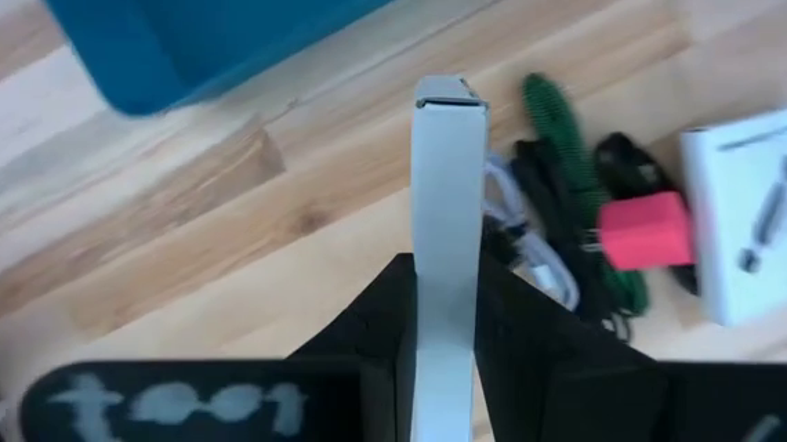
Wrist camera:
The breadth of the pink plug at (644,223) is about 1.9 in.
